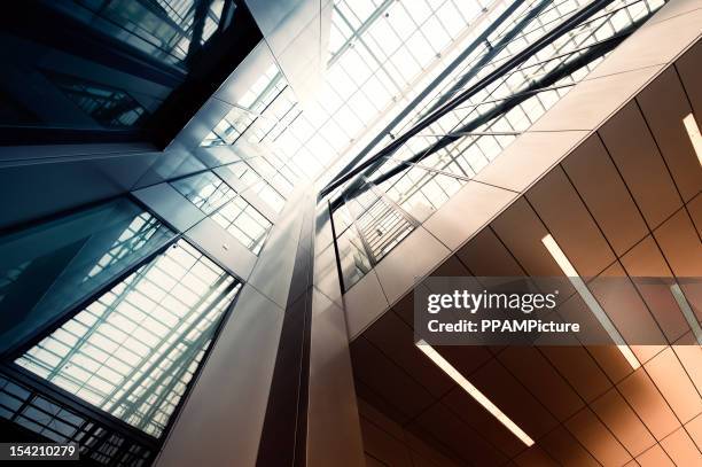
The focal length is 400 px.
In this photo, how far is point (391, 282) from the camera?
7188mm

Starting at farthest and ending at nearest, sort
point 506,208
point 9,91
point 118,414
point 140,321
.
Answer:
point 506,208, point 140,321, point 118,414, point 9,91

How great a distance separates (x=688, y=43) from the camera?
5.11 metres

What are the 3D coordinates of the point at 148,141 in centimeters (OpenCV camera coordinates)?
(-300, -136, 593)

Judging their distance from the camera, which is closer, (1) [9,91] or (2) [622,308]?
(1) [9,91]

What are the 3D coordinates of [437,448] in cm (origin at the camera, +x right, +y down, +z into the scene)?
(176, 437, 815)

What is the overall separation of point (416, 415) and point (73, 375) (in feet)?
19.9

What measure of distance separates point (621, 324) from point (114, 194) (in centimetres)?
860

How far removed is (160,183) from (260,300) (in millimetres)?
2660

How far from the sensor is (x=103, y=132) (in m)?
4.77

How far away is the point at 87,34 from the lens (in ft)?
11.7

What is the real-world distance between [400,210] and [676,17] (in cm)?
613

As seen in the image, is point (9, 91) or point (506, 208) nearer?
point (9, 91)

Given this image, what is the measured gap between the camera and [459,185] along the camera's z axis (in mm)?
7887

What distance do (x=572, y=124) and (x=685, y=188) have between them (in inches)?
75.3

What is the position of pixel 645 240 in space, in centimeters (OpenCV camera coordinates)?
(466, 11, 633)

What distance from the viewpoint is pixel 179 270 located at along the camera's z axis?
22.5ft

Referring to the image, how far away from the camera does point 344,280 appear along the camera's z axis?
29.1ft

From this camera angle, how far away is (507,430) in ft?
26.8

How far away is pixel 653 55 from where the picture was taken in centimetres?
563

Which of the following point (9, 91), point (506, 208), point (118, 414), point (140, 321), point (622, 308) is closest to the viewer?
point (9, 91)

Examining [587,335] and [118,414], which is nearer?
[118,414]

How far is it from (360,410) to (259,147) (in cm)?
926
